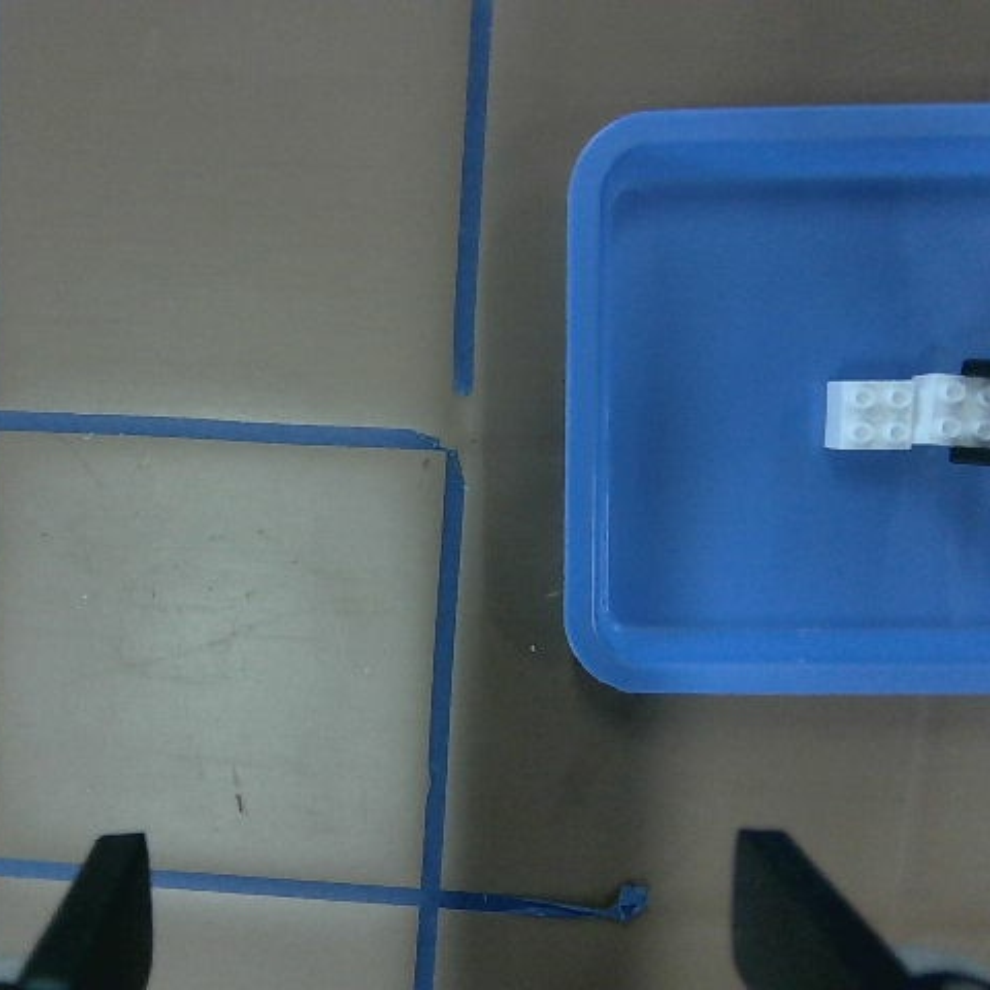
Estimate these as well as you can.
Please find the distance between the blocks at (x=914, y=411) and the gripper's fingertips. (Unit: millimetres) Leave out the unit.
Answer:
382
